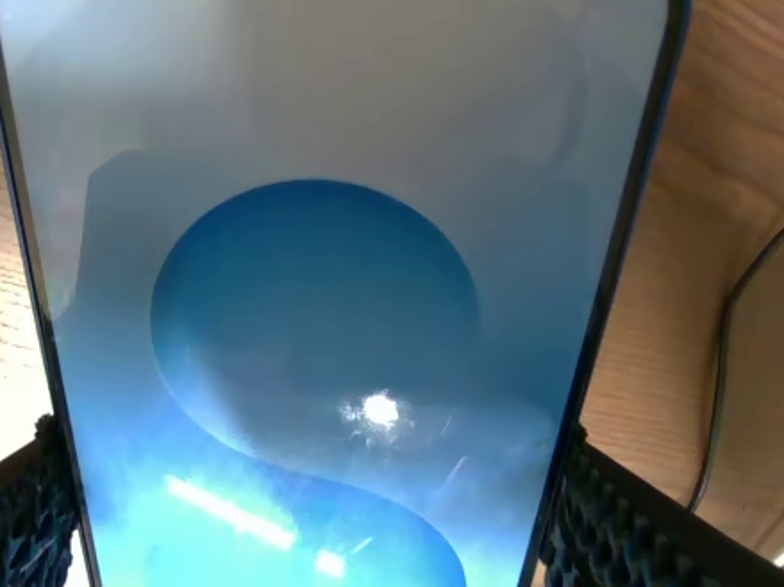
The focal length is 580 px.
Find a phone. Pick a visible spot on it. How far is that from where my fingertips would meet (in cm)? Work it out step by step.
Where the fingertips would meet: pixel (310, 472), depth ≈ 9.5 cm
Phone: pixel (329, 131), depth ≈ 6.9 cm
Ahead = object depth - fingertip depth = 6.9 - 9.5 = -2.6 cm
Right of the fingertips ≈ 0.3 cm
Down from the fingertips ≈ -5.0 cm
Total distance = sqrt(ahead^2 + right^2 + down^2) = sqrt((-2.6)^2 + 0.3^2 + (-5.0)^2) = 5.6 cm
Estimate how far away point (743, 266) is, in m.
0.311
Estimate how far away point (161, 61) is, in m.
0.067
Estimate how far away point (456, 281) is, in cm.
7.6
